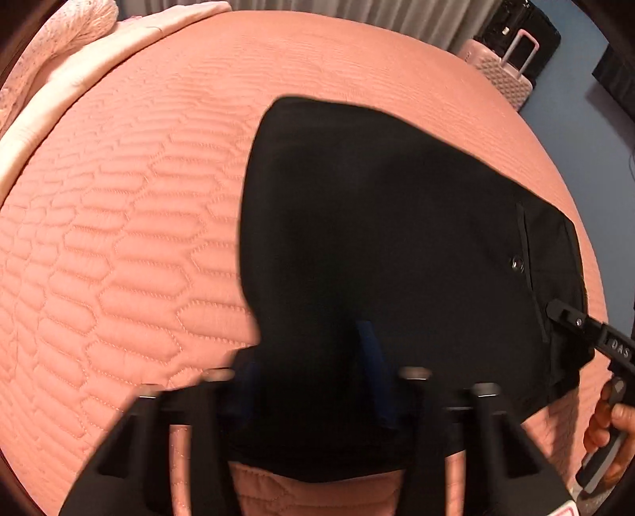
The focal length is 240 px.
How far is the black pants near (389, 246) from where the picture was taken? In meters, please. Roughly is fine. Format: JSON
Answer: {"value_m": 0.17}
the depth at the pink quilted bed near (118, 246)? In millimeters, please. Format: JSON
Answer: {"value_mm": 147}
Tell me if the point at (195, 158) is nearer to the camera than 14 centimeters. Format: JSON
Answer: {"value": false}
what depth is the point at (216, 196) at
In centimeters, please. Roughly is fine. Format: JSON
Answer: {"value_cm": 18}
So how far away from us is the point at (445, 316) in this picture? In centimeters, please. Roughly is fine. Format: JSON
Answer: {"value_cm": 16}
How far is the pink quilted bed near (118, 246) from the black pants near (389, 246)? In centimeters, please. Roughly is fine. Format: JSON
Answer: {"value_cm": 21}
